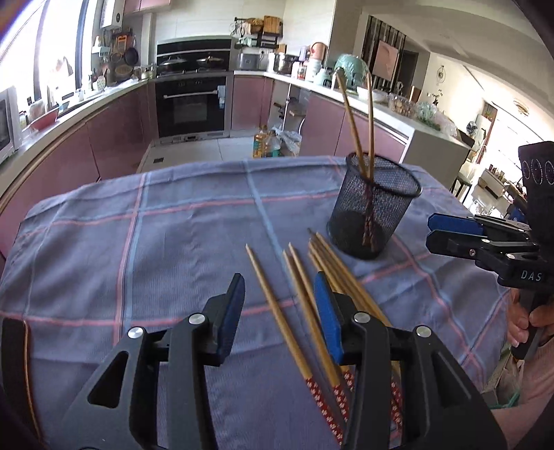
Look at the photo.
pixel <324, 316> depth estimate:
9.2 centimeters
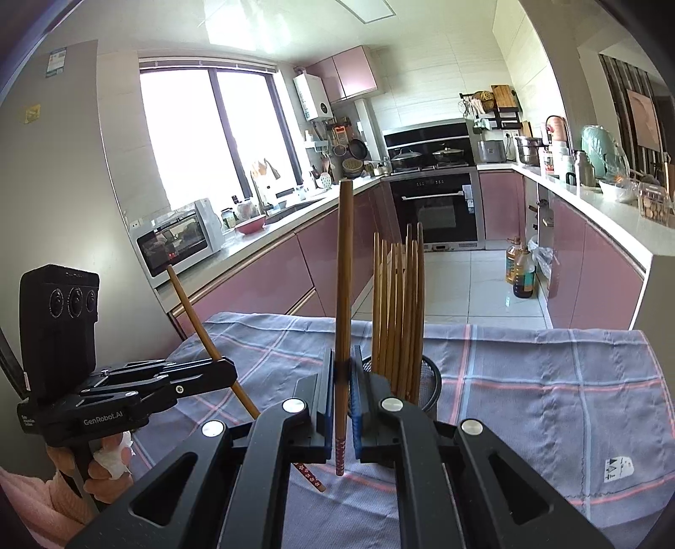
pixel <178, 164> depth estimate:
126.2 centimeters
